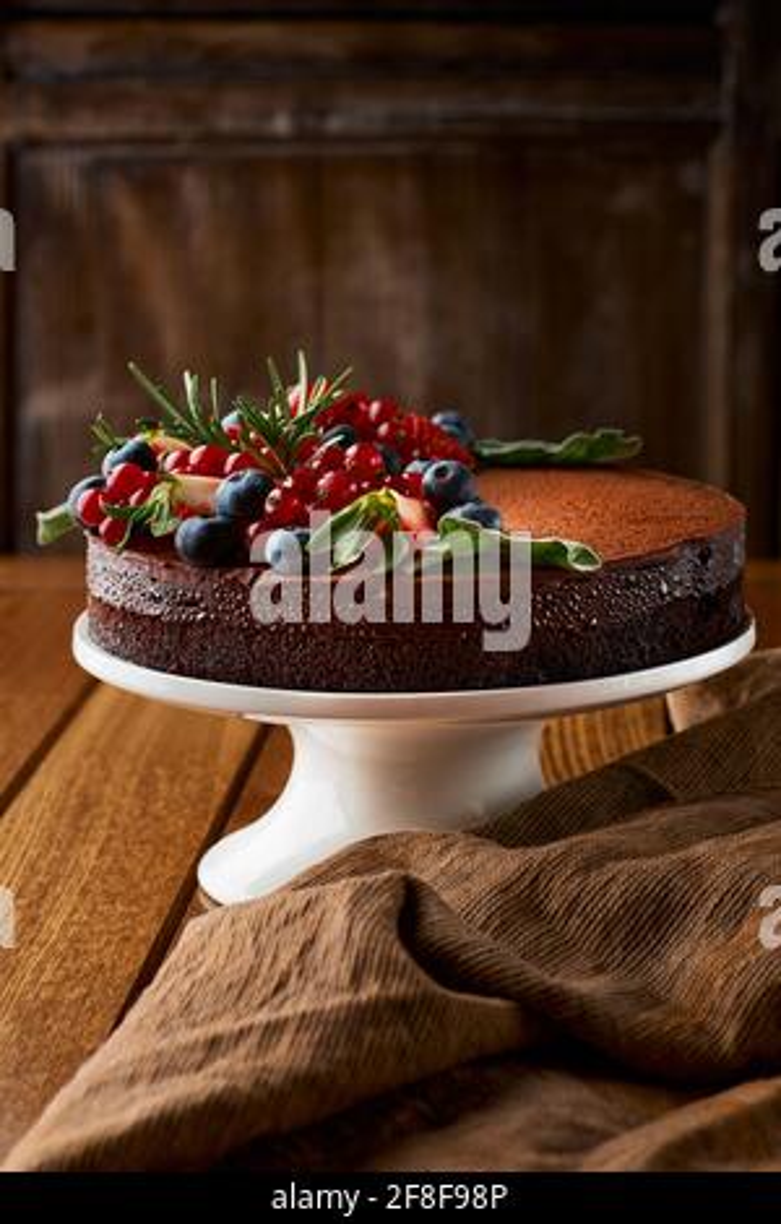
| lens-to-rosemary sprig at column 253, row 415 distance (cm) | 105 |
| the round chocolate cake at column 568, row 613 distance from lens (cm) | 101 |
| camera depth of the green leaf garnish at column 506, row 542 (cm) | 99 |
